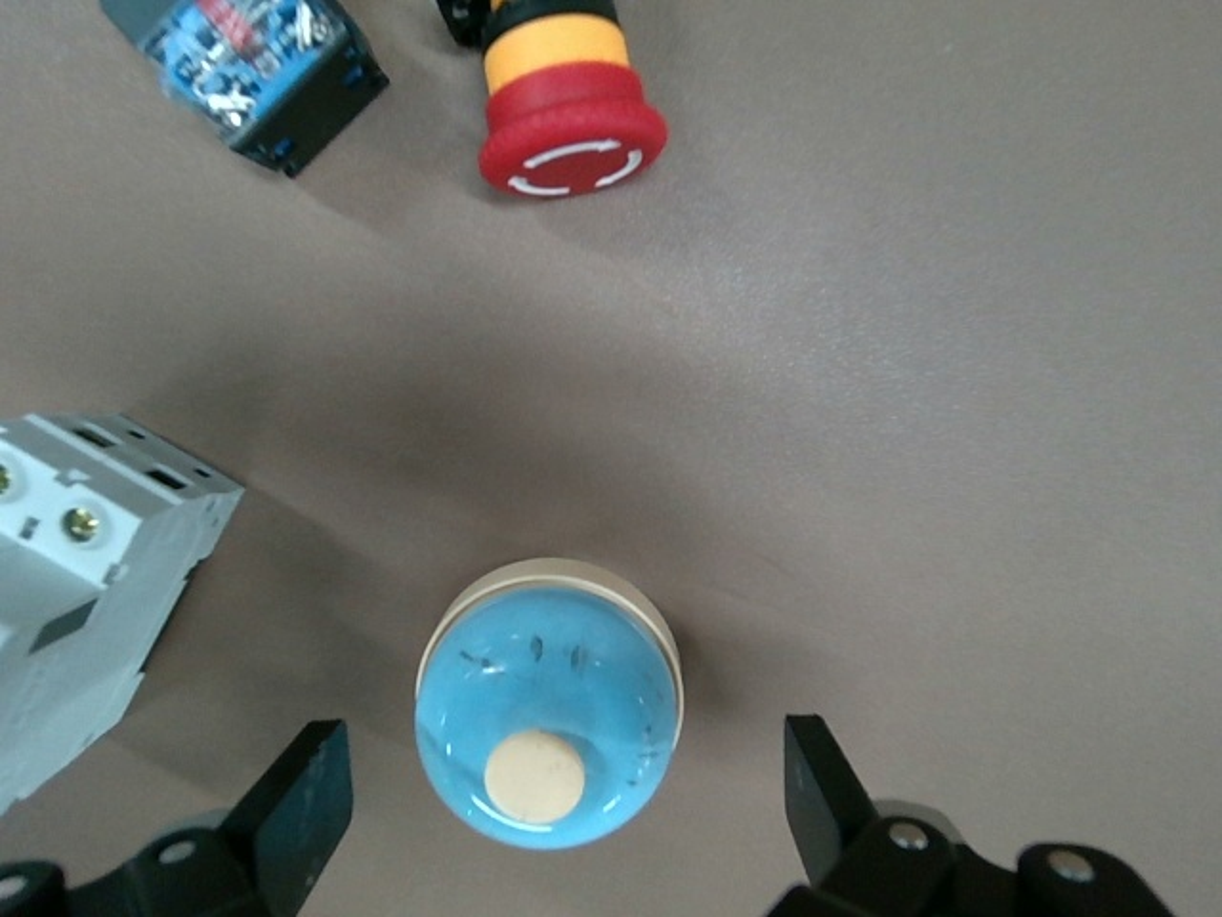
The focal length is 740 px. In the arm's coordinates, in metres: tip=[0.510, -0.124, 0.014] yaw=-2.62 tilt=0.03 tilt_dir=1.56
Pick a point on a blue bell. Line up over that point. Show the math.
Blue bell: at (547, 702)
Spot straight below the gripper: (566, 730)
Offset right in the picture ≈ -0.002 m
Offset up in the picture ≈ 0.014 m
Picture right, in the arm's axes = (cos(yaw), sin(yaw)) = (cos(-2.62), sin(-2.62)) = (-0.867, -0.498)
Picture up, in the arm's axes = (-sin(yaw), cos(yaw)) = (0.498, -0.867)
Move = offset right × picture right + offset up × picture up = -0.002 × (-0.867, -0.498) + 0.014 × (0.498, -0.867) = (0.009, -0.011) m
New position = tip + move = (0.510, -0.124) + (0.009, -0.011) = (0.519, -0.135) m
Length of the move = √(0.009² + (-0.011)²) = 0.014 m
Lined up before the move (within 0.02 m)? 0.014 < 0.02, so yes
